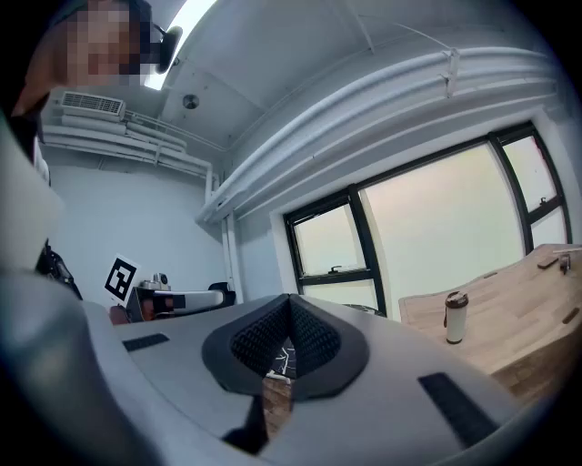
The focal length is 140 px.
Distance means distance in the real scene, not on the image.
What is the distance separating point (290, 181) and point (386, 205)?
0.998 meters

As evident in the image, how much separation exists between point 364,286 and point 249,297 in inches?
59.11

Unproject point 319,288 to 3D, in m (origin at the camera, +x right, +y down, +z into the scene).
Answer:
(0.317, 0.672, 1.526)

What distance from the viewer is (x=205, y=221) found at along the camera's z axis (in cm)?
193.1

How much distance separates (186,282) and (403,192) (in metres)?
2.658

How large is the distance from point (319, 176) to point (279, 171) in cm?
37.4

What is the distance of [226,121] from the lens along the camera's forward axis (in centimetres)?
158.9

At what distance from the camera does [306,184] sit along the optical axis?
1.311 metres

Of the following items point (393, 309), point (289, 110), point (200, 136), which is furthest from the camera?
point (200, 136)

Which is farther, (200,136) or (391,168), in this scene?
(200,136)

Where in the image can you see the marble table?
[278,356]

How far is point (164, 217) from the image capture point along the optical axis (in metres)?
1.446

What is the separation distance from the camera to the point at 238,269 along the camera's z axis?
5.615 ft

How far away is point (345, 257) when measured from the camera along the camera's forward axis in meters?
1.391

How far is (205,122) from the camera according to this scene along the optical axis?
1.478 metres

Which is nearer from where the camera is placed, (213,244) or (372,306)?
(372,306)

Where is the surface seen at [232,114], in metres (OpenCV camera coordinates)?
(-0.846, -1.636, 1.503)

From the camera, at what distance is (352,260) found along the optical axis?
1341 mm
